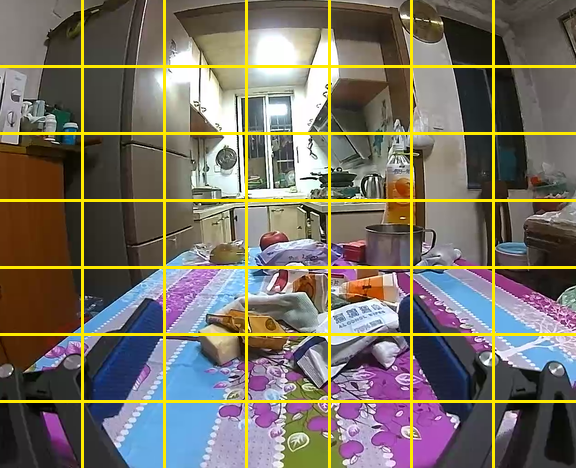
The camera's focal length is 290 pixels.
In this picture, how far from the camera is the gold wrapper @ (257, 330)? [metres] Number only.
0.289
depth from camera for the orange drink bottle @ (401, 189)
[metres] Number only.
0.702
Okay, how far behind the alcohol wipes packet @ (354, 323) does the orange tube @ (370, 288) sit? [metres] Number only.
0.110
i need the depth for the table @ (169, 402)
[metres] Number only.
0.214
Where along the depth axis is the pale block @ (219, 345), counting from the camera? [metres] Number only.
0.283
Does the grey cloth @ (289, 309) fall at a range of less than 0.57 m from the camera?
yes
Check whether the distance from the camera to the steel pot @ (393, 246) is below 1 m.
yes
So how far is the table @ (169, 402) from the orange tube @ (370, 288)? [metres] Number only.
0.294
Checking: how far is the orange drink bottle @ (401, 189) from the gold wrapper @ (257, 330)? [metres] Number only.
0.574
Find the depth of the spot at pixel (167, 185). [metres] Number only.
1.077
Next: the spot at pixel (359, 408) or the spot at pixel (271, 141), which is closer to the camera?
spot at pixel (359, 408)
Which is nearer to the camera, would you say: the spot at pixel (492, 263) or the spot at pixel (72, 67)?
spot at pixel (72, 67)
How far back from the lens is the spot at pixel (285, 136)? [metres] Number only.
3.669
